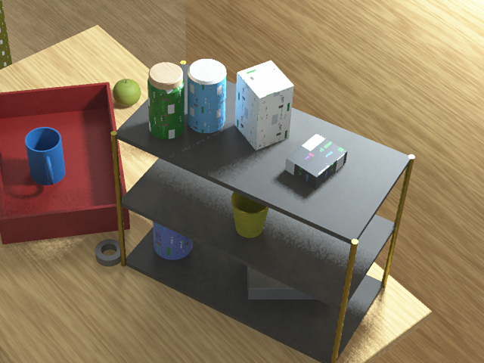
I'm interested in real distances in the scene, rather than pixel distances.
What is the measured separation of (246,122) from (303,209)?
196mm

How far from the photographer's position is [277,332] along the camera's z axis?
6.459 ft

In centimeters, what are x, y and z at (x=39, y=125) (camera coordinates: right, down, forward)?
(-45.7, -12.6, 234.4)

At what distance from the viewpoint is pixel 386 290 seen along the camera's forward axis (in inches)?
81.17

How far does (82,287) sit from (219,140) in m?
0.452

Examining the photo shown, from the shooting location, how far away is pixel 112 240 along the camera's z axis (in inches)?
82.69

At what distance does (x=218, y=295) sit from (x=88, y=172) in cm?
43.7

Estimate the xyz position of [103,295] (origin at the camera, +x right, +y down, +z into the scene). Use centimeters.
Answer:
(-27.0, 22.3, 202.8)

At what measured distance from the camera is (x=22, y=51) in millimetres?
3976

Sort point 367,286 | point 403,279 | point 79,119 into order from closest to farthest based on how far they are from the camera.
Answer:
point 367,286 → point 79,119 → point 403,279

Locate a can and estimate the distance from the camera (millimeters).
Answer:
(206, 96), 1755 millimeters

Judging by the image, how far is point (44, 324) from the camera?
1.975 m

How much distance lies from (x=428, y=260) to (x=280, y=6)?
0.699 m

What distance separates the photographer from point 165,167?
2010mm

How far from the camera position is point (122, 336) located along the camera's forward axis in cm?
196.4

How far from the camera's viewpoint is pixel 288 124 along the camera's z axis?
5.899ft

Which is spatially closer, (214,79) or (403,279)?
(214,79)

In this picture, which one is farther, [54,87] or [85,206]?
[54,87]

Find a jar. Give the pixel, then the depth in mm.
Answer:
[165,100], 1737 mm
